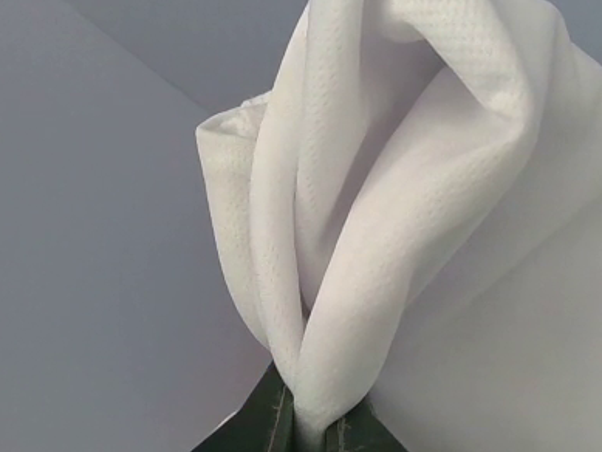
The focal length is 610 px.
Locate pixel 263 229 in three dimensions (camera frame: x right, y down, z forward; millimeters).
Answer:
(-7, 1, 114)

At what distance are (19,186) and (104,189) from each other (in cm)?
5.9

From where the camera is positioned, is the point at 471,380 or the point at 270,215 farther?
the point at 471,380

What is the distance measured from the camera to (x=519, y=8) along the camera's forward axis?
137mm

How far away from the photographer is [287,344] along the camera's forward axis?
108mm

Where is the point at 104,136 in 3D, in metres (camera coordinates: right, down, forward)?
(-0.144, -0.065, 0.463)

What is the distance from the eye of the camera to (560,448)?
0.515 feet

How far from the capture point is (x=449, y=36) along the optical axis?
0.342 ft

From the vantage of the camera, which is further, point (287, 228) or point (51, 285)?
point (51, 285)

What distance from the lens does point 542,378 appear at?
0.15 meters

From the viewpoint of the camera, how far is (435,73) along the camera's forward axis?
0.12 meters

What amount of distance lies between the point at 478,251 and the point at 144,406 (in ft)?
1.27

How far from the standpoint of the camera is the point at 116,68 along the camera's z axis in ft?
1.55

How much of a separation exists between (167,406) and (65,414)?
0.269 ft

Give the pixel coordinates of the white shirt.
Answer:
(466, 234)

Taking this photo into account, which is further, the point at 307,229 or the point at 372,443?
the point at 307,229

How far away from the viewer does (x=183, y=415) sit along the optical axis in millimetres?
495

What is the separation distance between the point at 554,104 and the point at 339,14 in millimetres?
63
